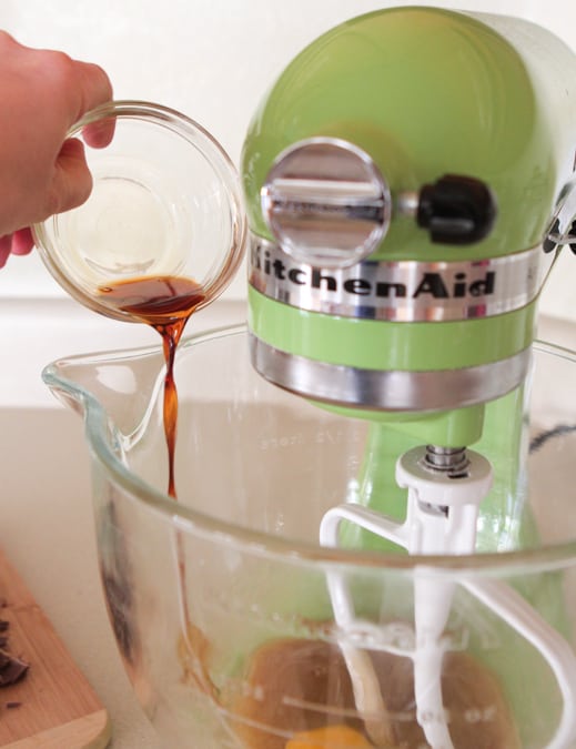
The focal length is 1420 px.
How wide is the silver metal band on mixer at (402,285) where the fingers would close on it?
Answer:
About 1.0 inches across.
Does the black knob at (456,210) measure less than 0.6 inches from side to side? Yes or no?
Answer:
No
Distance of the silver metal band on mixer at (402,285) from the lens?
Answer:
22.4 inches from the camera.
